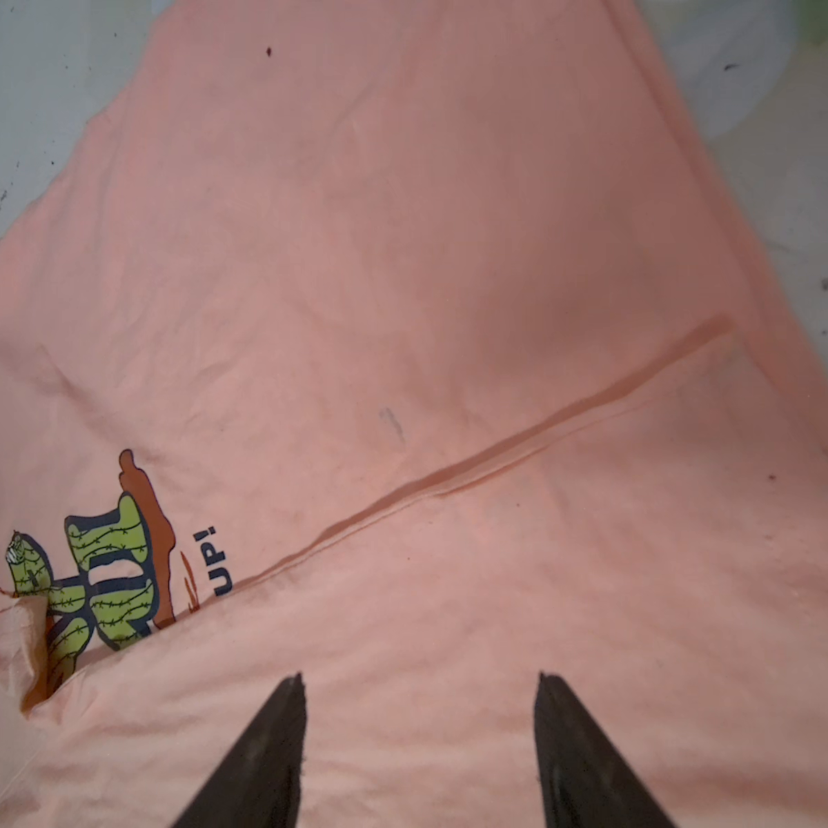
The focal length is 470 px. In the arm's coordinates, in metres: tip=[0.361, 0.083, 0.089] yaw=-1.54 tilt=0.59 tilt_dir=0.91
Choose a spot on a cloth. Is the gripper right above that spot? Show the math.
Cloth: pixel (371, 375)
Going straight down, the gripper lands at: (518, 567)
Error right in the picture: about -0.058 m
Error up in the picture: about 0.063 m
Picture right, in the arm's axes = (cos(yaw), sin(yaw)) = (cos(-1.54), sin(-1.54)) = (0.031, -1.000)
Picture up, in the arm's axes = (-sin(yaw), cos(yaw)) = (1.000, 0.031)
Move = error right * picture right + error up * picture up = -0.058 * (0.031, -1.000) + 0.063 * (1.000, 0.031) = (0.061, 0.060) m
New position = tip + move = (0.361, 0.083) + (0.061, 0.060) = (0.422, 0.143) m
Length of the move = sqrt(0.061^2 + 0.060^2) = 0.086 m
Lined up (within 0.02 m)? 0.086 >= 0.02, so no
